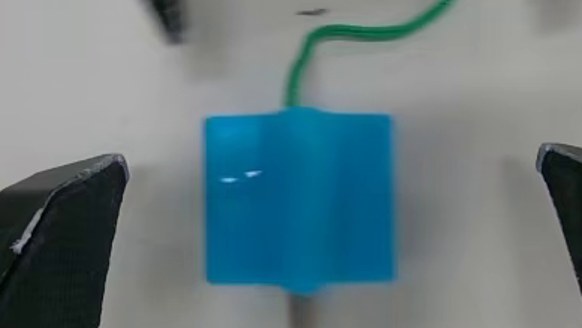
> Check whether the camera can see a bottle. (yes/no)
No
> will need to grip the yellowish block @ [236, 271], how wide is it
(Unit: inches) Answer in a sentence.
I can't find the yellowish block in this picture.
